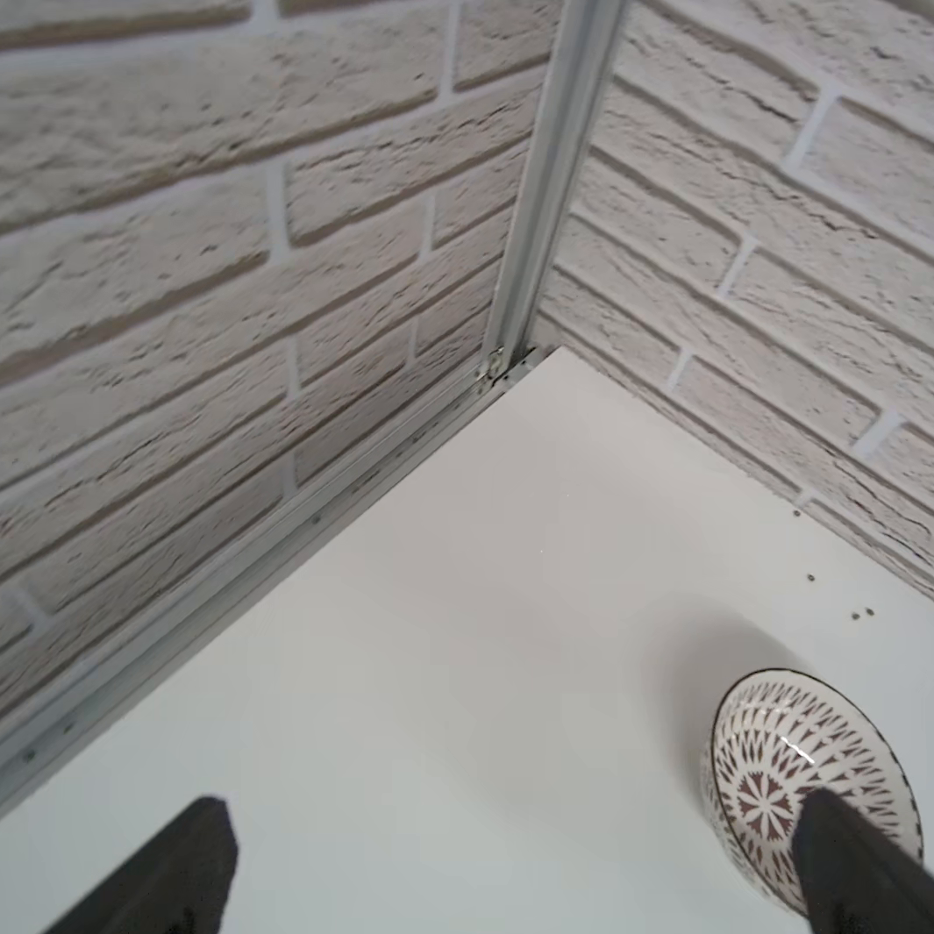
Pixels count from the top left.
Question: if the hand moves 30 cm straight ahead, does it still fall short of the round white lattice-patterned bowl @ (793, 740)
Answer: No.

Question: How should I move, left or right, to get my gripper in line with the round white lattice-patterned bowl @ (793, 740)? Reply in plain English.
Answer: From what I can see, right.

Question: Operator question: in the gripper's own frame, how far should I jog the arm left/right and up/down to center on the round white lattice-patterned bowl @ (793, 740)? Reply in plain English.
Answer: Shift 16.2 cm to the right and 20.4 cm down.

